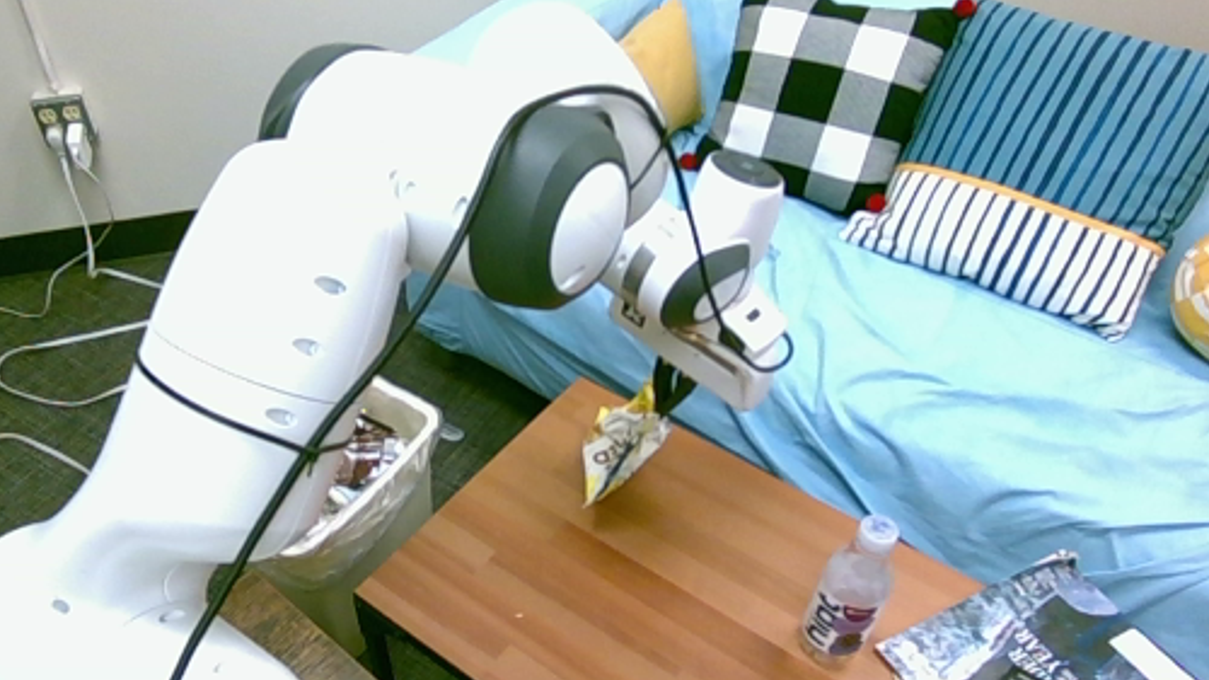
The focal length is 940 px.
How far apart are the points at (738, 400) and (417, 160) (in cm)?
61.0
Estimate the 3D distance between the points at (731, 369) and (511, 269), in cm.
57.0
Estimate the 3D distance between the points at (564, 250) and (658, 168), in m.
0.195
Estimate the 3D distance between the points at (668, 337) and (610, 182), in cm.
57.9
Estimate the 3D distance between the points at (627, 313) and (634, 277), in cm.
21.2
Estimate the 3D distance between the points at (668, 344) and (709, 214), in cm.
22.0
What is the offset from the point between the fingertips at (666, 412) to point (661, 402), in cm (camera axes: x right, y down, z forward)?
-0.9, -1.1, -2.1
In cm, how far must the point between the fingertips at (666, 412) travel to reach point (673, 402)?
3.8
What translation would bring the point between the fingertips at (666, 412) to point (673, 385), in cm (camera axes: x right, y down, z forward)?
-0.1, -2.9, -5.2
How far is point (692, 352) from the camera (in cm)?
101.0
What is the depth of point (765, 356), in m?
0.957
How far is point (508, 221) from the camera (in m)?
0.452
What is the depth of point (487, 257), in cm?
46.7
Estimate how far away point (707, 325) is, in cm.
94.7
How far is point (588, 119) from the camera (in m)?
0.472
